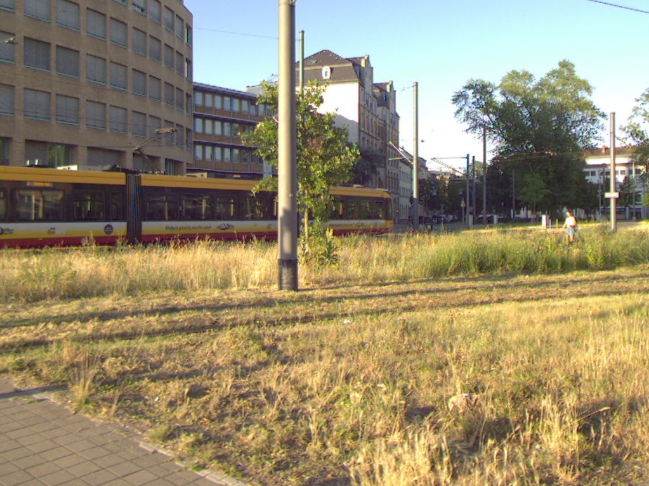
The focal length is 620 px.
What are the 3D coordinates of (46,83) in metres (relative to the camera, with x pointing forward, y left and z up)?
(44.06, 20.36, 11.23)

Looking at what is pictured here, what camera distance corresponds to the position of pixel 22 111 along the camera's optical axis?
42.6 meters

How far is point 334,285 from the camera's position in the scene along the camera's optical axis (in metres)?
11.4

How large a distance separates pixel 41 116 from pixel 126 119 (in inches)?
358

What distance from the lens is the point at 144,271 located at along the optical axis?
39.0 feet

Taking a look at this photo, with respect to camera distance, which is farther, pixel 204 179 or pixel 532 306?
pixel 204 179

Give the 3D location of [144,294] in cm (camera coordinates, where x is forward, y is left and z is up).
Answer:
(969, 282, -78)

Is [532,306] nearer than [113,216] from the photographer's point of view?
Yes

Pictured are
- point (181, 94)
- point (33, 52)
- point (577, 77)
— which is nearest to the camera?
point (33, 52)

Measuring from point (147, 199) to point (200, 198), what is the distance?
3.61 m

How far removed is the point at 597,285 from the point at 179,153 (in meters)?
54.8

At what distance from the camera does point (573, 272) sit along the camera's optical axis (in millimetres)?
14364

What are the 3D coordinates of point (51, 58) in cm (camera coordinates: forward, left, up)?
(4437, 2018, 1310)

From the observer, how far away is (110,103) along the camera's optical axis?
50350 millimetres

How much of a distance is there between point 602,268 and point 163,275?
1011 centimetres

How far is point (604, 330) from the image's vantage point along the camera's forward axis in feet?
22.6

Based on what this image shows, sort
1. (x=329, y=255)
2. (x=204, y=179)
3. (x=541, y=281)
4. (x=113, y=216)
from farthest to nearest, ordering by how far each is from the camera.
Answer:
1. (x=204, y=179)
2. (x=113, y=216)
3. (x=329, y=255)
4. (x=541, y=281)

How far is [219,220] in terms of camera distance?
31.1 metres

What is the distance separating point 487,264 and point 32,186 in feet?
64.5

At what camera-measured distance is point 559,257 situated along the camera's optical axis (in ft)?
54.9

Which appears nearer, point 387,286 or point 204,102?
point 387,286

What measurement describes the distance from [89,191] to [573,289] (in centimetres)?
2273

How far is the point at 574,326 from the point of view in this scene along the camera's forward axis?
741cm
